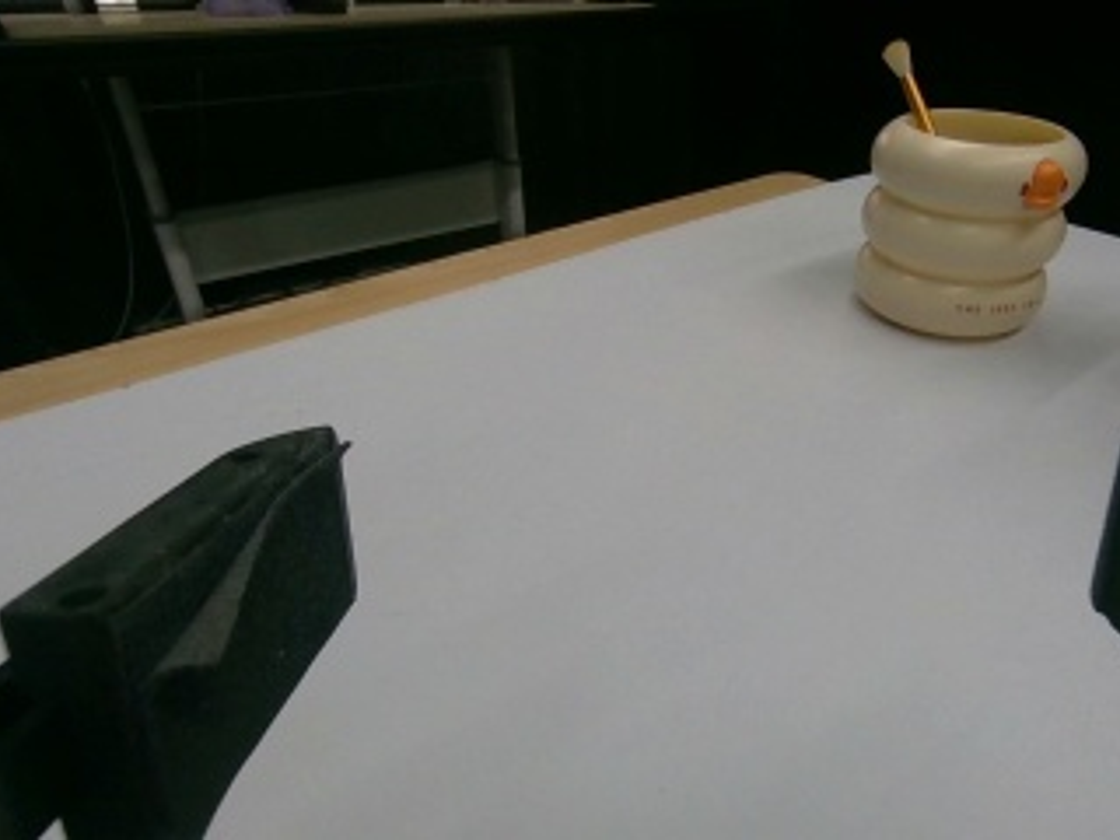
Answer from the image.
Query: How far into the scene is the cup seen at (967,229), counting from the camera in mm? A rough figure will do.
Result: 367 mm
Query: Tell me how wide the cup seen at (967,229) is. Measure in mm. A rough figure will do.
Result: 99 mm
